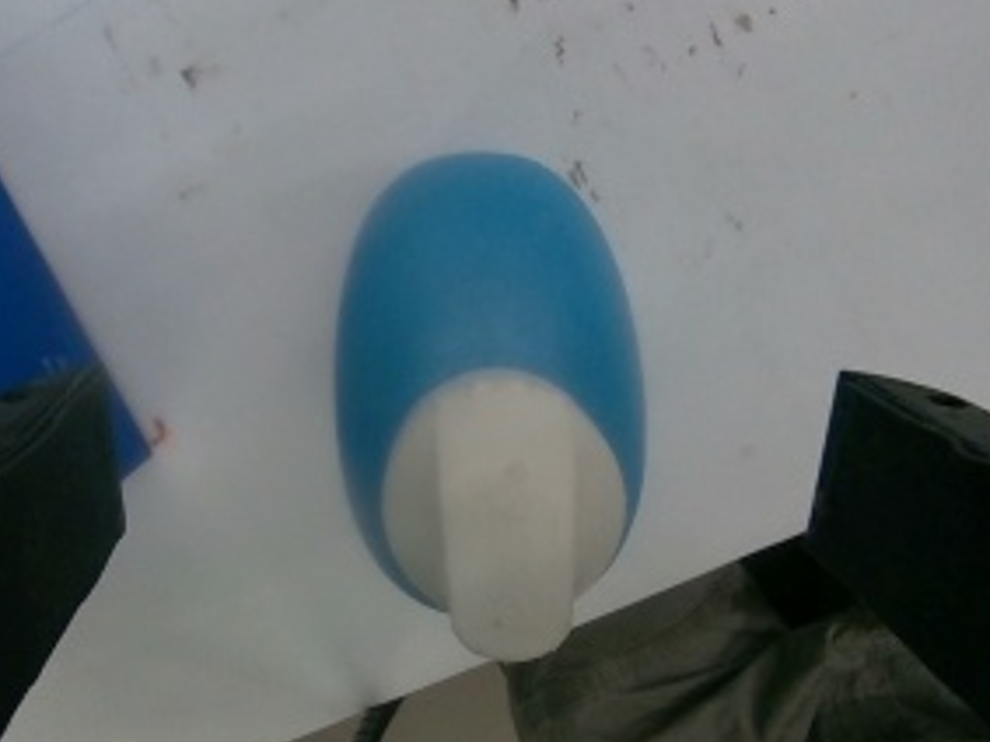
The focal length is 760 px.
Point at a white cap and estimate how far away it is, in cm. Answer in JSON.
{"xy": [498, 516], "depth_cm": 9.3}
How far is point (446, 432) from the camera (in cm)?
9.8
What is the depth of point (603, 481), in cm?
10.1
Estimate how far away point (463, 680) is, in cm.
32.7
